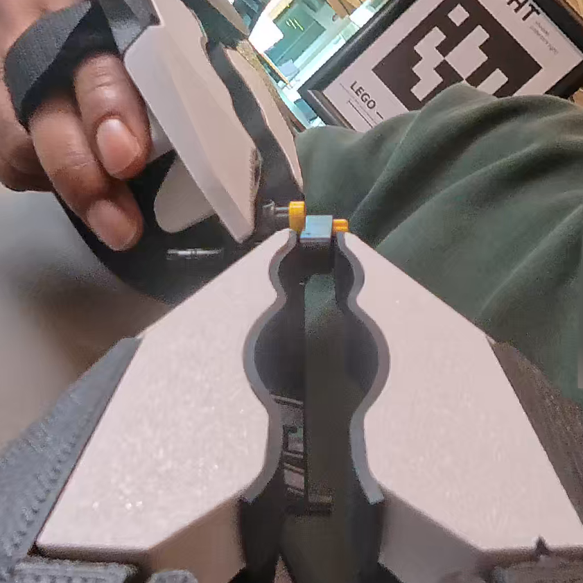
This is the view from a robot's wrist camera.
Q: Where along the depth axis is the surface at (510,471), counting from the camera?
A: approximately 0.072 m
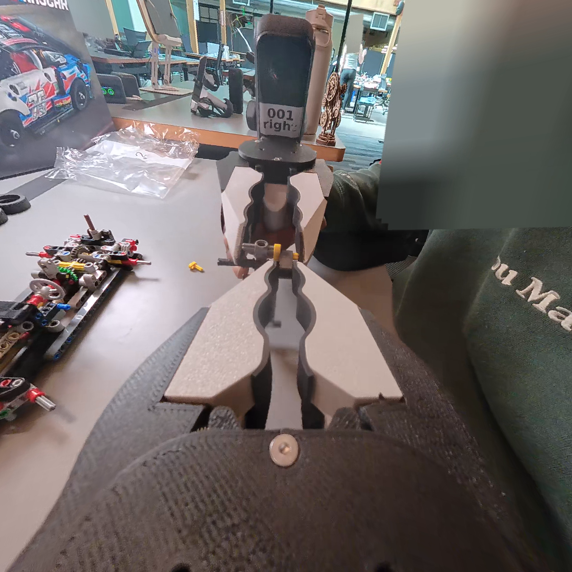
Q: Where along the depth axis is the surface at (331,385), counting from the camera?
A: approximately 0.067 m
